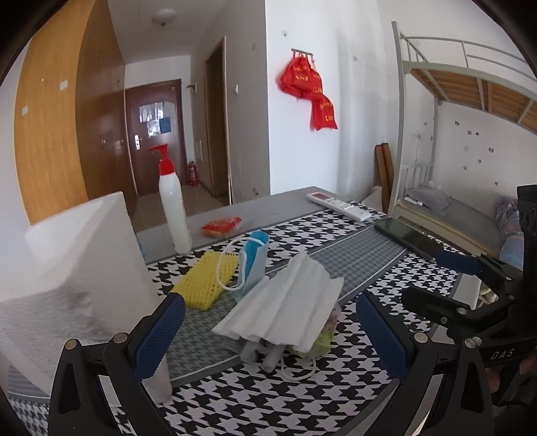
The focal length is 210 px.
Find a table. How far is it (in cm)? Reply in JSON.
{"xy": [255, 406], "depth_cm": 14.1}
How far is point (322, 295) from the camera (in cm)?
21.4
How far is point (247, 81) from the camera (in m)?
1.302
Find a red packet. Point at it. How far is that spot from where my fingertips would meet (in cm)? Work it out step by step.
Where the fingertips would meet: at (269, 287), depth ≈ 13.1 cm
Red packet: at (222, 226), depth ≈ 40.4 cm
Forward = object depth - fingertip depth = 40.4 - 13.1 = 27.3 cm
Right of the fingertips ≈ -9.5 cm
Down from the fingertips ≈ -4.8 cm
Total distance = √(forward² + right² + down²) = √(27.3² + (-9.5)² + (-4.8)²) = 29.3 cm
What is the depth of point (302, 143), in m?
1.456
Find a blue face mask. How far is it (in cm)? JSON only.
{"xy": [253, 258], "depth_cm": 22.5}
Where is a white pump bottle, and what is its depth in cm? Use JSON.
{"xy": [173, 205], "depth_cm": 31.3}
